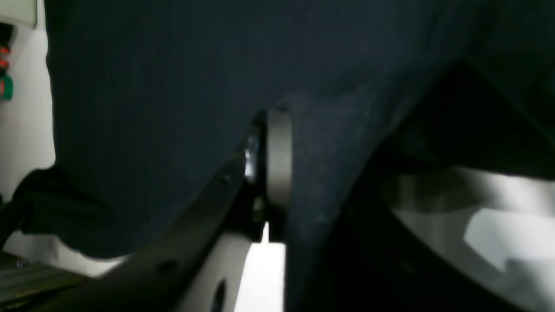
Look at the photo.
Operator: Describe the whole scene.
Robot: A large piece of dark material, navy or nearly black, fills most of the view and drapes in folds over a pale surface. A dark, blurry shape that may be part of the gripper sits near the middle. Small red and greenish spots show near the left edge.
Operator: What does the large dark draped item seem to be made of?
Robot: Fabric.
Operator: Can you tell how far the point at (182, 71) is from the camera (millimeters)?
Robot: About 297 millimeters
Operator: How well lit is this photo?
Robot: Very dark and underexposed.
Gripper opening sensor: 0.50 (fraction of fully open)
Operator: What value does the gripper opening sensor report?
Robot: 0.50 of fully open.
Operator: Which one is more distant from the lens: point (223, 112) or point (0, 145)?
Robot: Point (0, 145)
